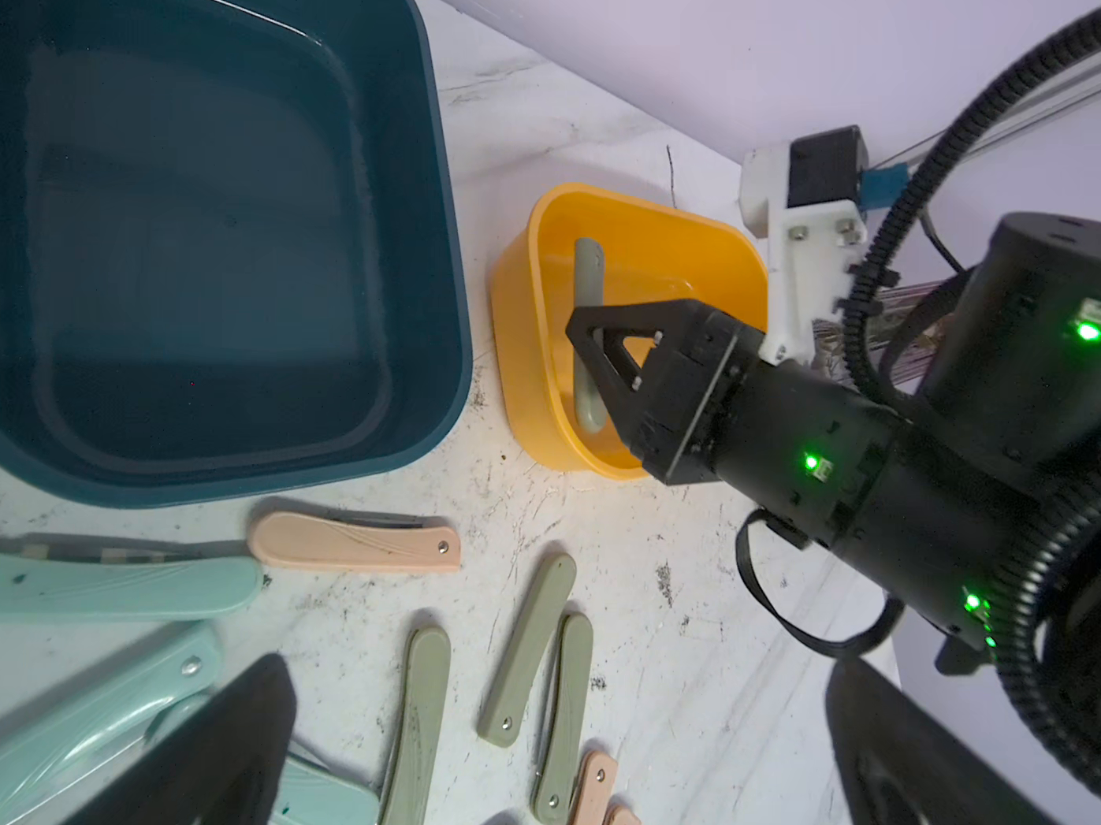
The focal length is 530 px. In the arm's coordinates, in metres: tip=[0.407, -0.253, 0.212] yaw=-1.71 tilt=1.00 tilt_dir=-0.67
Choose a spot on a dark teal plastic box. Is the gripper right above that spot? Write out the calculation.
Dark teal plastic box: at (198, 317)
Going straight down, the gripper lands at: (302, 629)
Gap right in the image ≈ -0.063 m
Gap up in the image ≈ 0.121 m
Image right, in the arm's axes = (cos(yaw), sin(yaw)) = (cos(-1.71), sin(-1.71)) = (-0.139, -0.990)
Image up, in the arm's axes = (-sin(yaw), cos(yaw)) = (0.990, -0.139)
Move = gap right × image right + gap up × image up = -0.063 × (-0.139, -0.990) + 0.121 × (0.990, -0.139) = (0.129, 0.046) m
New position = tip + move = (0.407, -0.253) + (0.129, 0.046) = (0.536, -0.207) m
Length of the move = √(0.129² + 0.046²) = 0.137 m
Lined up (within 0.02 m)? 0.137 ≥ 0.02, so no
